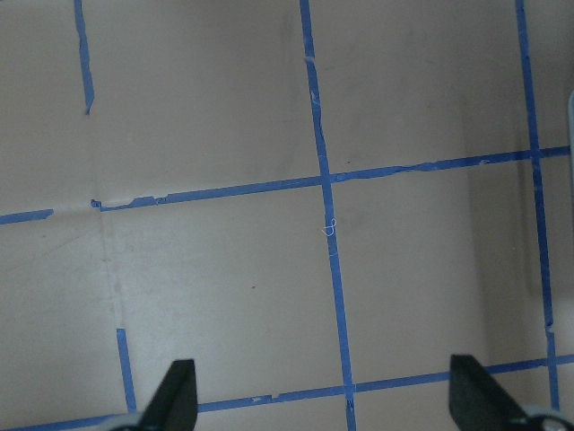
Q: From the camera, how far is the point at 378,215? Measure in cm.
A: 46.3
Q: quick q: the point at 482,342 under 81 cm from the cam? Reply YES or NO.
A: YES
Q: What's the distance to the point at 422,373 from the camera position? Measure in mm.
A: 473
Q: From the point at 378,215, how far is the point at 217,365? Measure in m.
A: 0.247
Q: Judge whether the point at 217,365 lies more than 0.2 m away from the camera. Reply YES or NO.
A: YES
